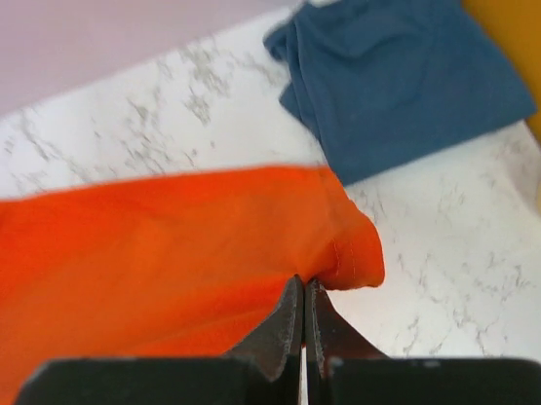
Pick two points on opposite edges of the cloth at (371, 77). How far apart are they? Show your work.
Actual span ≈ 25.2 cm
Edges: (287, 109), (485, 35)
Apparent span = √((485 − 287)² + (109 − 35)²) = 211 px
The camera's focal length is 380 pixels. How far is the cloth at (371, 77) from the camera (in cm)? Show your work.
Depth = focal length × actual span / apparent span = 380 × 25.2 / 211 = 45.4 cm
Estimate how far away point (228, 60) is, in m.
0.528
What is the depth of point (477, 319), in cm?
39.9
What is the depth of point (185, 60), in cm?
53.7
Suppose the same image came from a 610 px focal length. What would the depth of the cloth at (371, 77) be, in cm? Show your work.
Depth = focal length × actual span / apparent span = 610 × 25.2 / 211 = 72.9 cm
